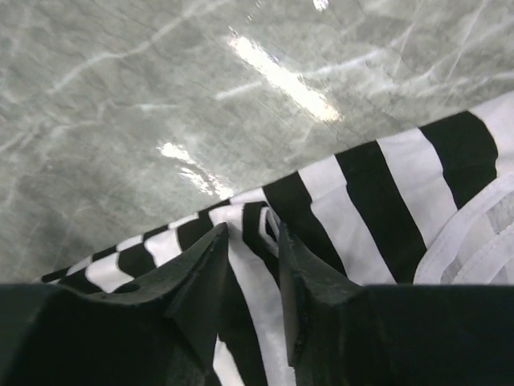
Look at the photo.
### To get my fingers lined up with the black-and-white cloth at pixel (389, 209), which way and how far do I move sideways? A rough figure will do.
My estimate is 0.07 meters right.

